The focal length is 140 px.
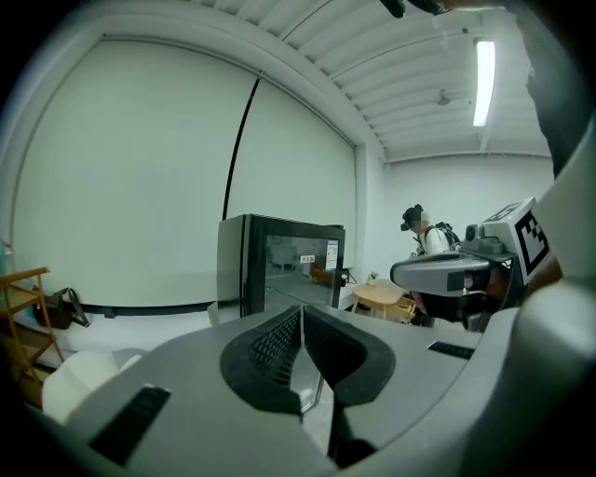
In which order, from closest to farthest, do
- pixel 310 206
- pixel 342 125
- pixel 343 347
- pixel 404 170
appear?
pixel 343 347
pixel 310 206
pixel 342 125
pixel 404 170

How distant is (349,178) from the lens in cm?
190.3

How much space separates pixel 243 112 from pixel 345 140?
1598 millimetres

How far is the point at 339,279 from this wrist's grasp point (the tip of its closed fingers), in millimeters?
447

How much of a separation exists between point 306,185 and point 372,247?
1.512 metres

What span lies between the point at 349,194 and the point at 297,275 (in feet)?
6.054

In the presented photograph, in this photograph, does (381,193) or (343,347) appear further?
(381,193)

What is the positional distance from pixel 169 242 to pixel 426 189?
3.664 meters

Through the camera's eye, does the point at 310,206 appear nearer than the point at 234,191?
No

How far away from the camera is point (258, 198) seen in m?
1.058

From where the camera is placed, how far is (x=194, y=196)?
74.1 cm

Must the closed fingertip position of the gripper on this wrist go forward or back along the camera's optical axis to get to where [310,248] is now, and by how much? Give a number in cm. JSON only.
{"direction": "forward", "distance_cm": 29.3}

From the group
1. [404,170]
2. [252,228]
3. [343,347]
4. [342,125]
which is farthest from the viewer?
[404,170]

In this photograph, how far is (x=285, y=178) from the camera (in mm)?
1200

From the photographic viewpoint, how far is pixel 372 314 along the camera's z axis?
5.904ft

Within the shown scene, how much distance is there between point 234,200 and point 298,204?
0.596 m

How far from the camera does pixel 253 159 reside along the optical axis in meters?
0.999

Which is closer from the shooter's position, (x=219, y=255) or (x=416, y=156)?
(x=219, y=255)

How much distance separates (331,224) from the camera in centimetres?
164.0

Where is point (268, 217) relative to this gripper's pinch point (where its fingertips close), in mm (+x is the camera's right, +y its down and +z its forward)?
(-75, -101, 202)

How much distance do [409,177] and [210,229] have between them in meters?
3.387

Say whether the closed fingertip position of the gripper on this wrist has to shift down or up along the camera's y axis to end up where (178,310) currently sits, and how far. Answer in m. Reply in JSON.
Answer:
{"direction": "down", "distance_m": 0.427}

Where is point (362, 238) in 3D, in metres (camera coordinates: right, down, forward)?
(0.934, 0.008, 1.937)

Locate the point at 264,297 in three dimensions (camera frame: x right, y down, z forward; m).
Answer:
(-0.079, 0.141, 0.314)

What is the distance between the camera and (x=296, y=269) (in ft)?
1.225

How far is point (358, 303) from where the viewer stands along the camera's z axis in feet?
4.742

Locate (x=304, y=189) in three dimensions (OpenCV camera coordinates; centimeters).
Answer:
(6.6, -48.7, 135.3)
